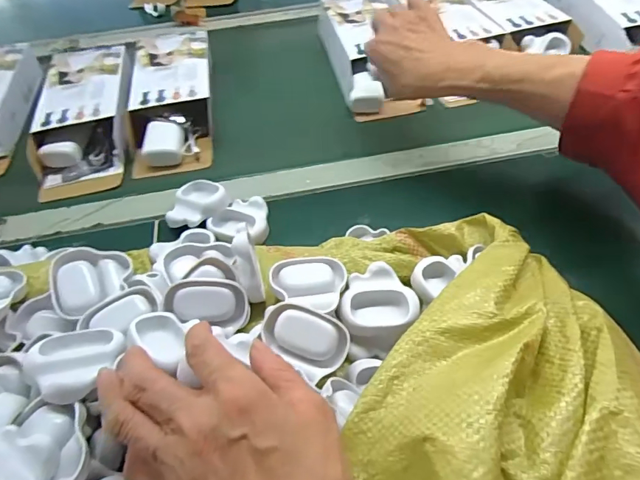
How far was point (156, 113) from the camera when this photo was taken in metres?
0.53

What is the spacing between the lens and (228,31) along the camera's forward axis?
29.31 inches

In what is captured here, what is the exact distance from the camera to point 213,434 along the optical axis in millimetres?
208

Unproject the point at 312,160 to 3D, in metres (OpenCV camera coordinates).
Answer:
(-0.009, -0.095, 0.521)

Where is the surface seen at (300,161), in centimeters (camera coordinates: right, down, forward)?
(-2.3, -9.4, 52.2)

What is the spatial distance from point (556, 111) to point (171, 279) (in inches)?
14.74

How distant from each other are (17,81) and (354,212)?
1.677 feet

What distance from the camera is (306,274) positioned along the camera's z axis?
370mm

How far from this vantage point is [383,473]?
0.726 ft

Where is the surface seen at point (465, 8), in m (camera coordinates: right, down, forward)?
(0.210, -0.335, 0.633)

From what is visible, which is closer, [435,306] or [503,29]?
[435,306]

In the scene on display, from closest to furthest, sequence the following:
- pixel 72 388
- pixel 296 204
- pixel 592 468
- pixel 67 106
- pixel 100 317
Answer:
pixel 592 468
pixel 72 388
pixel 100 317
pixel 296 204
pixel 67 106

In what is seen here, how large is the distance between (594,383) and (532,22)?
540 mm

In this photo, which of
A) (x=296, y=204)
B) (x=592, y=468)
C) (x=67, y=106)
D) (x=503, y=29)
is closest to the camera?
(x=592, y=468)

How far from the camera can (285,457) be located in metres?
0.20

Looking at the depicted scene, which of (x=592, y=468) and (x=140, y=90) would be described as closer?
(x=592, y=468)

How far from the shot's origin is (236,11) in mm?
783

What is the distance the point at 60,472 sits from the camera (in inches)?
9.88

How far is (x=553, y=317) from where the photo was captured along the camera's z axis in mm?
275

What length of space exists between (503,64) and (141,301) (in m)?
0.37

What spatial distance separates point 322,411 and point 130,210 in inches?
13.43

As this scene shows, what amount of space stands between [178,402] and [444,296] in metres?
0.17

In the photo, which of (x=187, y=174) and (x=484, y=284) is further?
(x=187, y=174)
